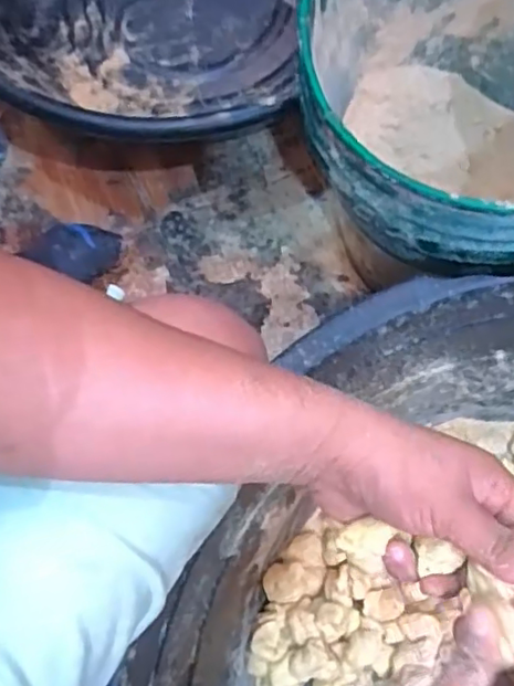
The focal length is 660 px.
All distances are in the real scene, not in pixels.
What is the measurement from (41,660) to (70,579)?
0.142 feet

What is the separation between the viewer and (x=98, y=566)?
32.7cm

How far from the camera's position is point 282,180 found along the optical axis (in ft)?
2.67

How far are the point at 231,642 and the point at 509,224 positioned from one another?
1.401ft

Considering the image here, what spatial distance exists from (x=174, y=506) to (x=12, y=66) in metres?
0.65

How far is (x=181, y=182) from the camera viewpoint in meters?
0.83

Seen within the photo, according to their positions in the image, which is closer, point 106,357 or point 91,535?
point 106,357

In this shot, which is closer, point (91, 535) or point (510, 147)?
point (91, 535)

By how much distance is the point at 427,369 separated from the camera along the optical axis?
548mm

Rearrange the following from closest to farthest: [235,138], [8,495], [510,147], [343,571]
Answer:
[8,495], [343,571], [510,147], [235,138]

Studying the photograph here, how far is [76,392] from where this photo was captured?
0.28 metres

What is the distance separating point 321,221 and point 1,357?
568 mm

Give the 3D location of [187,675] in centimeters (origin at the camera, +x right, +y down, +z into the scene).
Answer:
(-5.4, 26.2, 50.2)

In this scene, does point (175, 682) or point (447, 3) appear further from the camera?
point (447, 3)

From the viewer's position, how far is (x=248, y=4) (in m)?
0.86

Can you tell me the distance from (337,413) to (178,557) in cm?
12.8

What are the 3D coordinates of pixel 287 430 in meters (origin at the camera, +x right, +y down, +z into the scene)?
(0.015, 0.042, 0.306)

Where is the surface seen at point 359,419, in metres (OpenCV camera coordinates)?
(0.050, 0.037, 0.312)

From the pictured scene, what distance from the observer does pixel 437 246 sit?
1.587 feet

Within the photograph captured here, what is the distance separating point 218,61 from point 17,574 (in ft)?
2.27

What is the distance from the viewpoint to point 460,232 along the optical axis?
459 millimetres

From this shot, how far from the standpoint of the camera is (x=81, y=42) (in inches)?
34.28

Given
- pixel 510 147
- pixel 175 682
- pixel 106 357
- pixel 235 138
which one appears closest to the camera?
pixel 106 357
